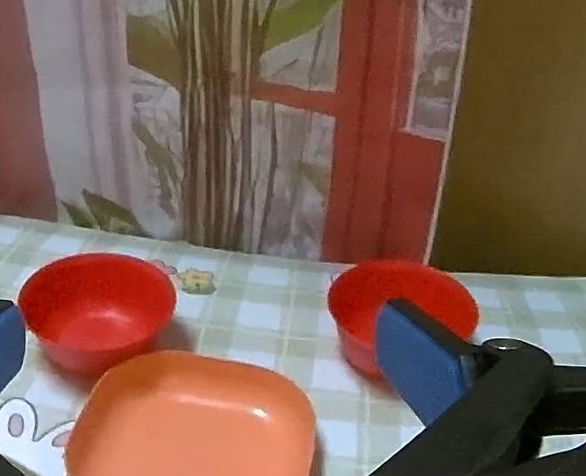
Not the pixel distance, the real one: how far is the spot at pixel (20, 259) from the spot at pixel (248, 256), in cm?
21.8 cm.
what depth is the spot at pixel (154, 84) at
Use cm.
58.1 cm.
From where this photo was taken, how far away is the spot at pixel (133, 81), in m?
0.581 m.
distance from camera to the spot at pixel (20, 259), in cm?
58.0 cm.
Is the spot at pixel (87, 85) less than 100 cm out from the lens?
Yep.
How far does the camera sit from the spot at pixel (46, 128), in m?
0.619 m.
